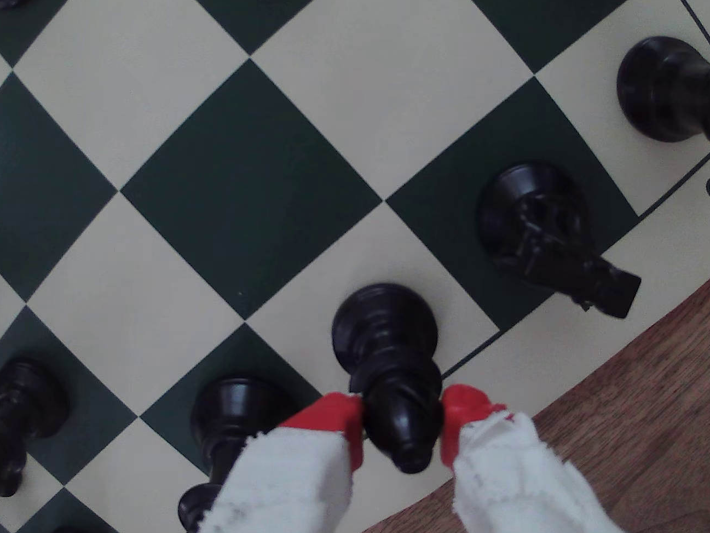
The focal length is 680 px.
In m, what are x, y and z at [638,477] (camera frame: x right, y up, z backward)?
(0.072, -0.054, -0.151)

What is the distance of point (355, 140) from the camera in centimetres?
12.0

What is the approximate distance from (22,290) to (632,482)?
0.153 metres

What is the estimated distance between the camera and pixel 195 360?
0.136m

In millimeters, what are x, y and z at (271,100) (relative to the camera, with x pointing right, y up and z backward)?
(-15, 30, -118)

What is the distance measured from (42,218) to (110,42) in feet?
0.128

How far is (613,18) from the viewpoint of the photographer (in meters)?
0.111

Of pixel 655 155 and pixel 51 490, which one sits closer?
pixel 655 155

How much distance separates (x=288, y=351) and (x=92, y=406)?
50 mm

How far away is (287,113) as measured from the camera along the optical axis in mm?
119

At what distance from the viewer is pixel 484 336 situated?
5.24 inches

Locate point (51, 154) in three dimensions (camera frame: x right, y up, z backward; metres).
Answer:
(-0.061, 0.023, -0.121)

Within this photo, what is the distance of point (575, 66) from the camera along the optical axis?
11.4cm

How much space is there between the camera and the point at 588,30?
11.2 cm

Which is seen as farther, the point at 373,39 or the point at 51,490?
the point at 51,490

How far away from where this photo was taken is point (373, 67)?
0.379 ft

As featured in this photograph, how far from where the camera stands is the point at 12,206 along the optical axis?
125 millimetres

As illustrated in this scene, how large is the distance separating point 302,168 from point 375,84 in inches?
0.80

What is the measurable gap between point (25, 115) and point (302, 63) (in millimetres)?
58
